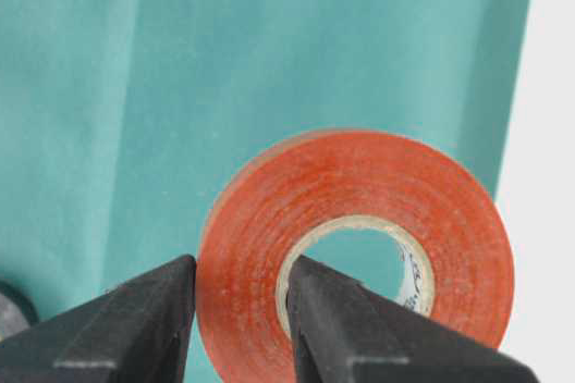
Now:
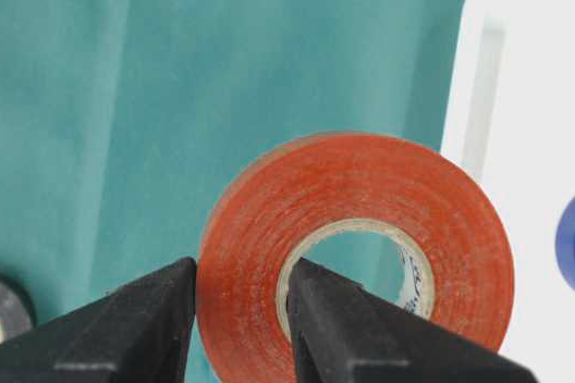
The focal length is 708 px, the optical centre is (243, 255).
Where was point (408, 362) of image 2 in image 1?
on the gripper
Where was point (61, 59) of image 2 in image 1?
[65, 38]
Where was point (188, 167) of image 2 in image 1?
[211, 158]
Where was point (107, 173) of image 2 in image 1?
[118, 167]
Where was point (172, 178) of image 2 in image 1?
[192, 172]
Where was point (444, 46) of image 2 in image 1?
[504, 16]
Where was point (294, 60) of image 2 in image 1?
[330, 35]
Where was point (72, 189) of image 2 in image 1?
[79, 186]
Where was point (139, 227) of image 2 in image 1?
[156, 228]
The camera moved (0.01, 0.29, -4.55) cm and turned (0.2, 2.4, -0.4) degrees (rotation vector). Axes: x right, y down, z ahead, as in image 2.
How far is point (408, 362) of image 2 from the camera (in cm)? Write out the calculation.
Match in image 1: it moves with the camera, so can't triangulate
Depth ≈ 8.9 cm
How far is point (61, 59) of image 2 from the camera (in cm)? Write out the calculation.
Match in image 1: (65, 38)
Lens distortion: small
Corrected for the turn = (65, 38) rotated by (-0.2, -2.4, 0.4) degrees = (35, 37)
Shift in x = 35 − 61 = -26 px
Pixels from centre = 35 − 243 = -208 px
Depth = (focal length × move right − pixels from centre × move ahead) / shift = (708 × 0.01 − (-208) × (-4.55)) / (-26) = (7.08 − 946.4) / (-26) = -939.32 / (-26) = 36.1 cm
